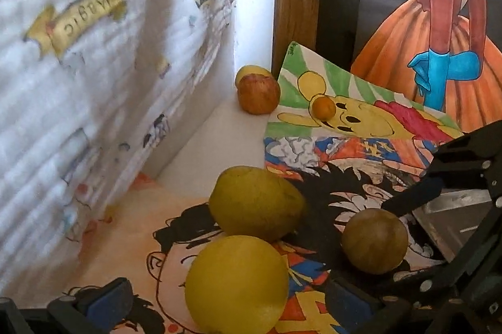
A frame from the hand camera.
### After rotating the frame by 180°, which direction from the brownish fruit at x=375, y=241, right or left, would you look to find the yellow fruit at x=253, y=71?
right

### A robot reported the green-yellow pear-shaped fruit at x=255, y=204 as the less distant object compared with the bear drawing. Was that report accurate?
yes

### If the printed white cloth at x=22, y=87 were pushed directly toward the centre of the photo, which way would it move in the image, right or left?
right

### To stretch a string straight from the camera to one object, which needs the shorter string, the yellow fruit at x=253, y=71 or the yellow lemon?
the yellow lemon

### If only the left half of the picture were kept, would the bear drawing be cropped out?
yes

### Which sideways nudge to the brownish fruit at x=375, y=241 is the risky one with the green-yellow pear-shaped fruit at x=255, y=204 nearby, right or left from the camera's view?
left

